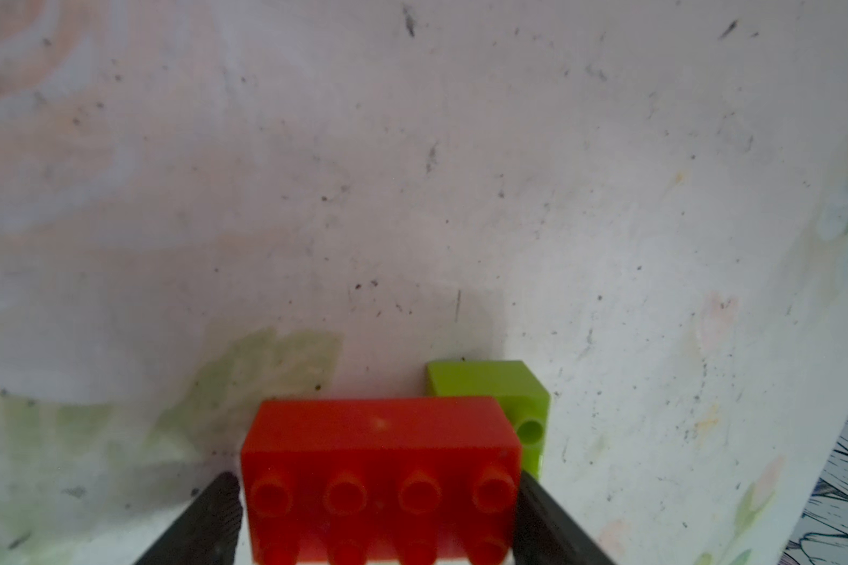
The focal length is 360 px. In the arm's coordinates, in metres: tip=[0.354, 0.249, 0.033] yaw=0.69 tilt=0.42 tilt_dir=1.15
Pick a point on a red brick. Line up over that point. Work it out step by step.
Red brick: at (380, 441)
Going straight down, the gripper lands at: (375, 487)
Error right in the picture ≈ -0.002 m
Error up in the picture ≈ 0.018 m
Picture right, in the arm's axes = (cos(yaw), sin(yaw)) = (cos(0.69), sin(0.69)) = (0.771, 0.637)
Picture up, in the arm's axes = (-sin(yaw), cos(yaw)) = (-0.637, 0.771)
Move = error right · picture right + error up · picture up = -0.002 · (0.771, 0.637) + 0.018 · (-0.637, 0.771) = (-0.013, 0.013) m
New position = tip + move = (0.354, 0.249) + (-0.013, 0.013) = (0.341, 0.262) m
Length of the move = √((-0.013)² + 0.013²) = 0.018 m
Lined up before the move (within 0.02 m)? 0.018 < 0.02, so yes
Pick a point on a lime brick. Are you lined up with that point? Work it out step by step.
Lime brick: at (481, 381)
Going straight down, the gripper lands at: (375, 487)
Error right in the picture ≈ 0.038 m
Error up in the picture ≈ 0.016 m
Picture right, in the arm's axes = (cos(yaw), sin(yaw)) = (cos(0.69), sin(0.69)) = (0.771, 0.637)
Picture up, in the arm's axes = (-sin(yaw), cos(yaw)) = (-0.637, 0.771)
Move = error right · picture right + error up · picture up = 0.038 · (0.771, 0.637) + 0.016 · (-0.637, 0.771) = (0.019, 0.037) m
New position = tip + move = (0.354, 0.249) + (0.019, 0.037) = (0.373, 0.286) m
Length of the move = √(0.019² + 0.037²) = 0.042 m
Lined up (within 0.02 m)? 0.042 ≥ 0.02, so no
